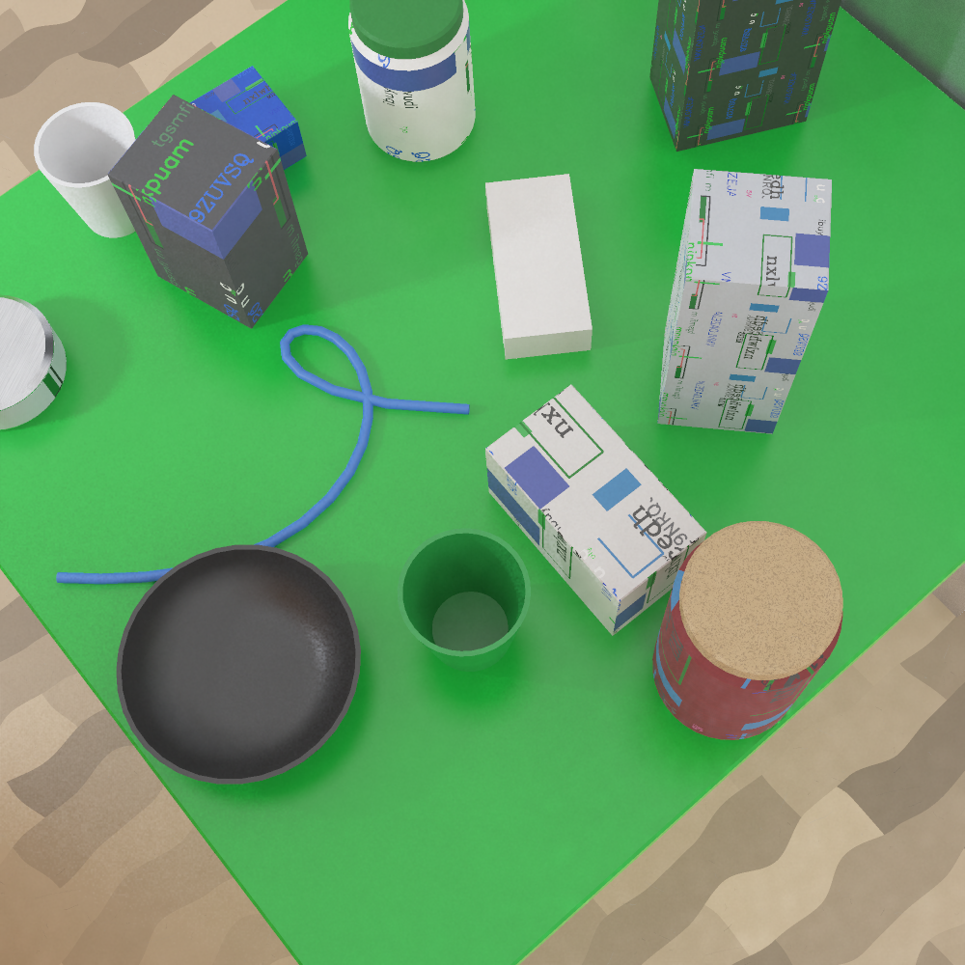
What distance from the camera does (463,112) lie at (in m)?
0.958

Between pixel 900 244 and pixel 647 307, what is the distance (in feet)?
0.580

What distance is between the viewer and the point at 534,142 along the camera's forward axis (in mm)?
991

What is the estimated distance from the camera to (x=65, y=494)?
2.976ft

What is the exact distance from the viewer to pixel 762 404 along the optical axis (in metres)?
0.865

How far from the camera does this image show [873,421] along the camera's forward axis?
90.5cm

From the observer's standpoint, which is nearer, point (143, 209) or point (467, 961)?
point (467, 961)

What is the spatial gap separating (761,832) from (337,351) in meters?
0.794

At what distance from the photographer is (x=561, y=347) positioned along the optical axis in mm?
923

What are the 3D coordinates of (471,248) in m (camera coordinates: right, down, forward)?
(-0.008, -0.159, 0.962)

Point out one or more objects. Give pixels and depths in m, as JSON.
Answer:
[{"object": "box", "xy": [592, 508], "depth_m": 0.813}, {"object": "cup", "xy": [84, 158], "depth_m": 0.959}]

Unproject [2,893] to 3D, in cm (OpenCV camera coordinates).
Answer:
(-49.8, 42.6, 147.4)

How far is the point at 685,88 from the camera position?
91.9 cm

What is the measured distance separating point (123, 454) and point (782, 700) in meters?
0.445

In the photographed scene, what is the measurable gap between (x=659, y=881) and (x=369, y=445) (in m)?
0.739

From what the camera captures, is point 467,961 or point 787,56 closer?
point 467,961

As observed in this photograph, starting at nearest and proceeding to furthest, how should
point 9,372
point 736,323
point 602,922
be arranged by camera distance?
point 736,323, point 9,372, point 602,922

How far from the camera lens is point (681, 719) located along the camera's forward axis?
32.56 inches
